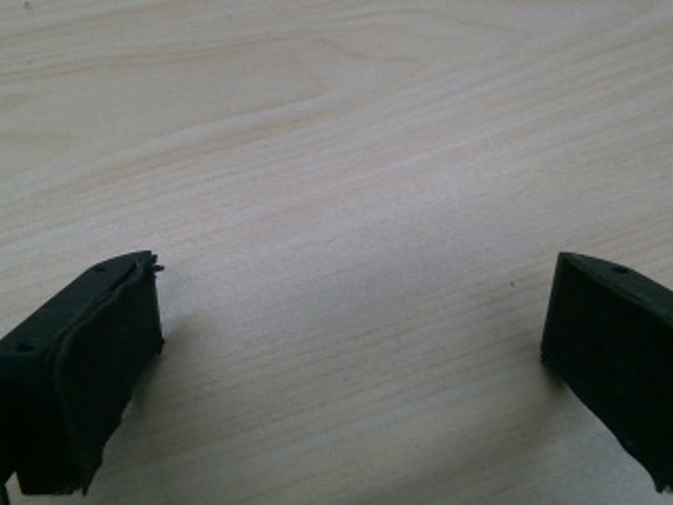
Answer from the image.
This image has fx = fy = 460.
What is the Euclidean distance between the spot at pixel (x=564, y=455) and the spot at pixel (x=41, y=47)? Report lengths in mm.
~185mm
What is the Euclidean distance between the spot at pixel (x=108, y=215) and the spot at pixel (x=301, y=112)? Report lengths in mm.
~61mm
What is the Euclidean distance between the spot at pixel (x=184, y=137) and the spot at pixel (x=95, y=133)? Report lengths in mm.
~26mm
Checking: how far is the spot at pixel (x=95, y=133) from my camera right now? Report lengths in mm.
~127mm
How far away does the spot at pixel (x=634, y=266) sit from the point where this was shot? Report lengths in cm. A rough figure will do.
~11cm
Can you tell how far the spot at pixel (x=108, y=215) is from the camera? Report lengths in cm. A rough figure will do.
~12cm
